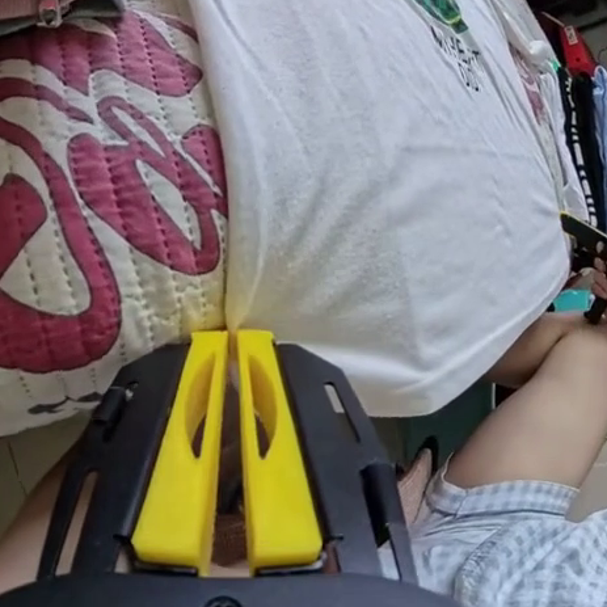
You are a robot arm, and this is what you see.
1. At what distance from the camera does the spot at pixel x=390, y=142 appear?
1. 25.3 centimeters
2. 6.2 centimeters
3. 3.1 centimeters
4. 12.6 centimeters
1
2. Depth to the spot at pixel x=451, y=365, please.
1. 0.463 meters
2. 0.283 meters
2
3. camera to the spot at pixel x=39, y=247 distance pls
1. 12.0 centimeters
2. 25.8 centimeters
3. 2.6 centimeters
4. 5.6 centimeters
1
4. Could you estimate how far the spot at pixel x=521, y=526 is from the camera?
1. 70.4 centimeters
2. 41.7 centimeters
2
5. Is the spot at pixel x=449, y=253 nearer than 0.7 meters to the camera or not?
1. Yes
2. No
1
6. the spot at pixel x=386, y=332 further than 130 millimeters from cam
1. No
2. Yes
2
